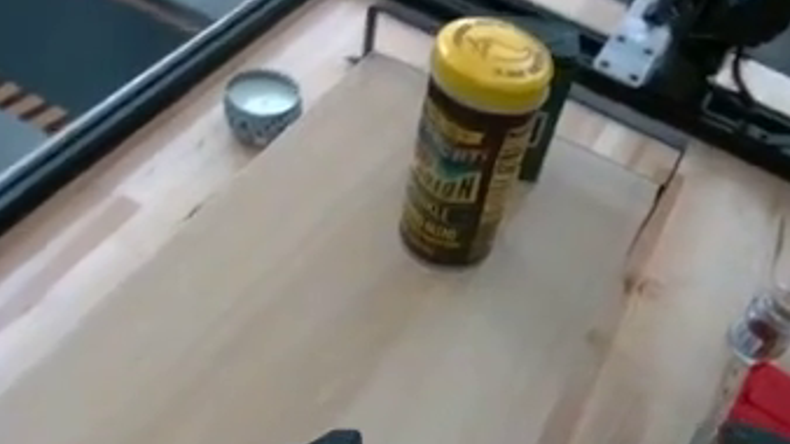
(1) Is the breadth of the yellow-topped jar at (491,59) smaller than 3 inches? True or false?
Solution: true
(2) What's the camera depth reading for the yellow-topped jar at (491,59) in inches? Round it.
Solution: approximately 12 inches
(3) How big is the yellow-topped jar at (491,59) along its longest side in inches? Round it.
Solution: approximately 4 inches
